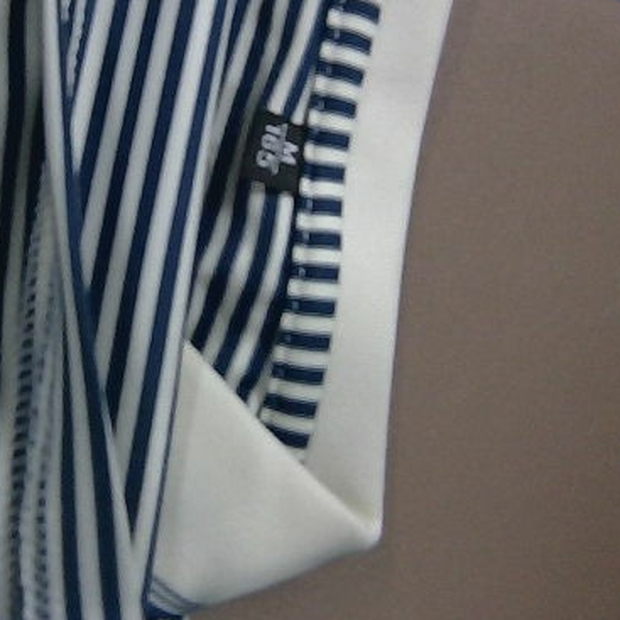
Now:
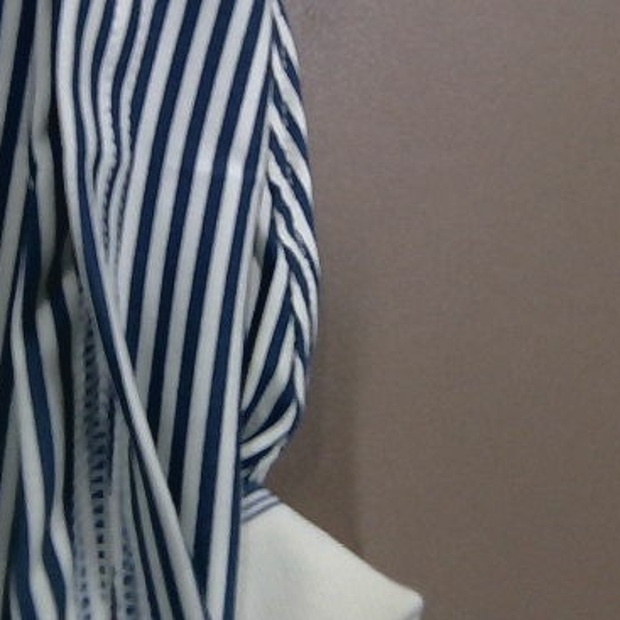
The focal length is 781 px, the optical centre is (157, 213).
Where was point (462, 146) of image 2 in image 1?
out of view
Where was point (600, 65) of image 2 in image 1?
out of view
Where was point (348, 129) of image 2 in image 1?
out of view
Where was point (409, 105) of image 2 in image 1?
out of view
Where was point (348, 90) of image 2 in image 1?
out of view
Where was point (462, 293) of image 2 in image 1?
out of view
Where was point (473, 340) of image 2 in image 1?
out of view
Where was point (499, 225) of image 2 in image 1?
out of view
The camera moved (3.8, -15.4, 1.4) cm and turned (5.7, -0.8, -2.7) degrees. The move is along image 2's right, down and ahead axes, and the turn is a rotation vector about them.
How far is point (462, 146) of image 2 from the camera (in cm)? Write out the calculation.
Match in image 1: out of view, so can't triangulate
Depth by eye ≈ 18.9 cm
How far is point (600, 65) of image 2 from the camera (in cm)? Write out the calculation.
Match in image 1: out of view, so can't triangulate
Depth by eye ≈ 20.6 cm
